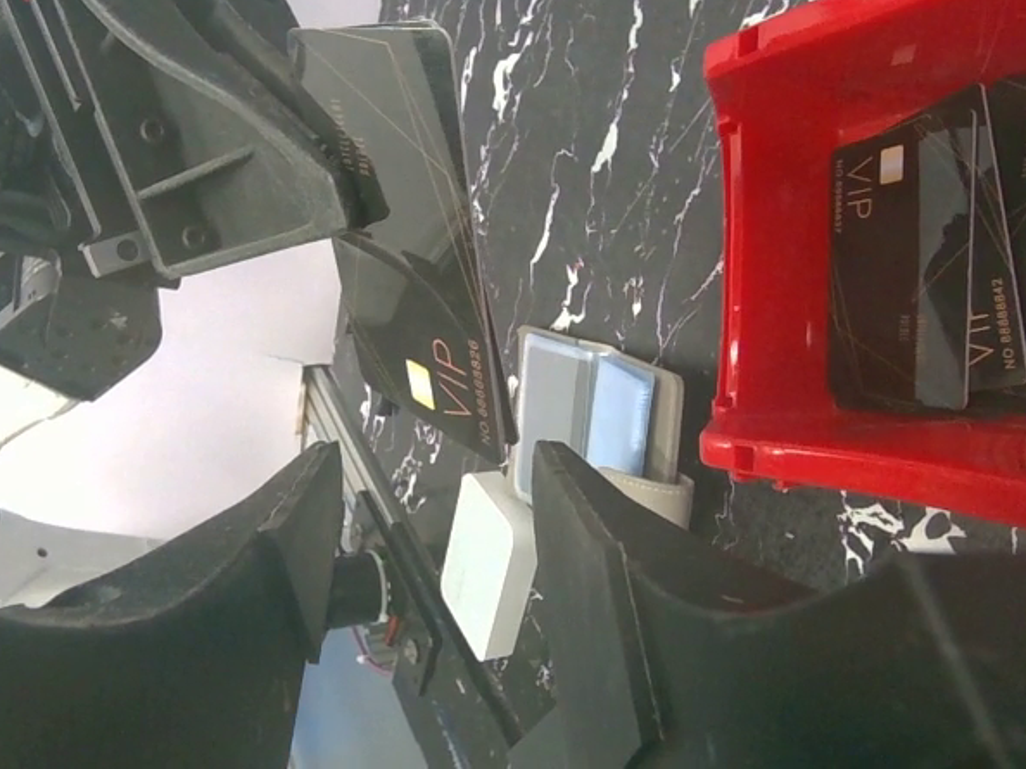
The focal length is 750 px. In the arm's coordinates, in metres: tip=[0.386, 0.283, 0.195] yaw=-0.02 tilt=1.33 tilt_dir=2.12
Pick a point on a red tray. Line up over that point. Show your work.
Red tray: at (1000, 7)
Going straight down, the gripper lands at: (786, 447)
Gap right in the image ≈ 0.050 m
Gap up in the image ≈ 0.095 m
Image right, in the arm's axes = (cos(yaw), sin(yaw)) = (cos(-0.02), sin(-0.02)) = (1.000, -0.020)
Image up, in the arm's axes = (-sin(yaw), cos(yaw)) = (0.020, 1.000)
Move = gap right × image right + gap up × image up = 0.050 × (1.000, -0.020) + 0.095 × (0.020, 1.000) = (0.052, 0.094) m
New position = tip + move = (0.386, 0.283) + (0.052, 0.094) = (0.438, 0.377) m
Length of the move = √(0.052² + 0.094²) = 0.107 m
Lined up before moving (within 0.02 m)? 0.107 ≥ 0.02, so no
